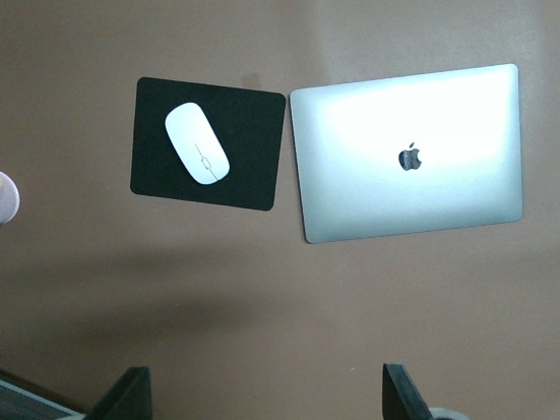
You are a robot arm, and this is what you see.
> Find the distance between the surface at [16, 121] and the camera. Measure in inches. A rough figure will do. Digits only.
23
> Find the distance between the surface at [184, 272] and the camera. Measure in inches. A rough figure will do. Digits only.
23
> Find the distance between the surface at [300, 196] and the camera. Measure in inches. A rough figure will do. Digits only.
22
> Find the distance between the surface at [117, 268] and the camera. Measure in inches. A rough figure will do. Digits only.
23
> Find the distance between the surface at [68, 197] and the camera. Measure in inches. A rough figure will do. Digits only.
23
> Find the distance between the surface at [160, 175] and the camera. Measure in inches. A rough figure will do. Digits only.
22
